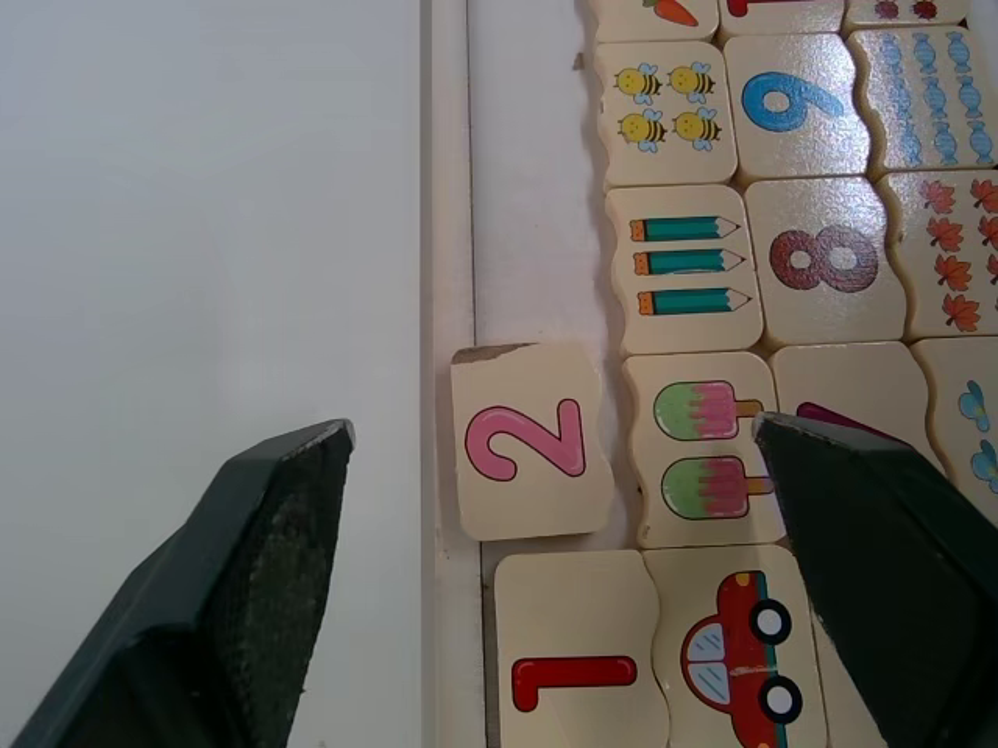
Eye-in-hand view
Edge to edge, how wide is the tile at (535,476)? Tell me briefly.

Around 1.0 in across.

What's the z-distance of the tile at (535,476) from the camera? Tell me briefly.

About 4.5 in.

